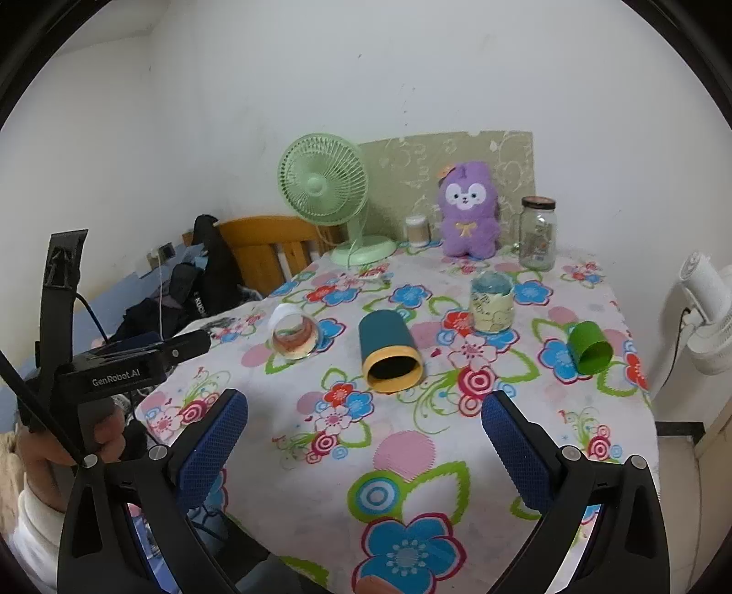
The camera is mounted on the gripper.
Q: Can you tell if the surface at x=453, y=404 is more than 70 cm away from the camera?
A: no
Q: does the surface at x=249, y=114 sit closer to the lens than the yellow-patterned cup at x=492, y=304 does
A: no
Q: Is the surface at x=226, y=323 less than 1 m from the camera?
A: yes
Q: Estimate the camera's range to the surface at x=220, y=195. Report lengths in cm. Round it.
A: 102
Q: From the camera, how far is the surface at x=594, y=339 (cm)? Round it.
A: 24
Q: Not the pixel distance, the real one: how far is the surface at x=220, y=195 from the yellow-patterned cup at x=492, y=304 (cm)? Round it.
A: 114
